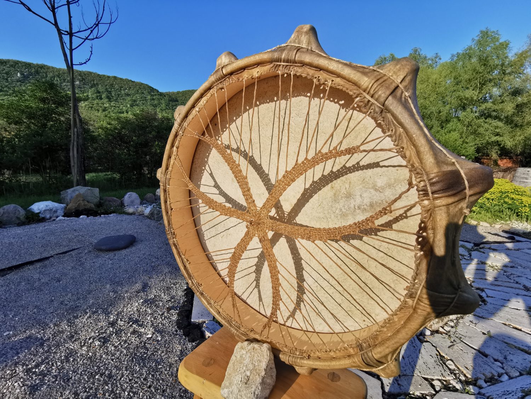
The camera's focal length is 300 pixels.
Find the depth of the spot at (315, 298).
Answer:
About 1.25 m.
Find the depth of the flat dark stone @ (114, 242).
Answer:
About 3.08 m.
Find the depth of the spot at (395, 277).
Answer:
About 1.15 m.
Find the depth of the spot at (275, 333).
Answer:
About 1.32 m.
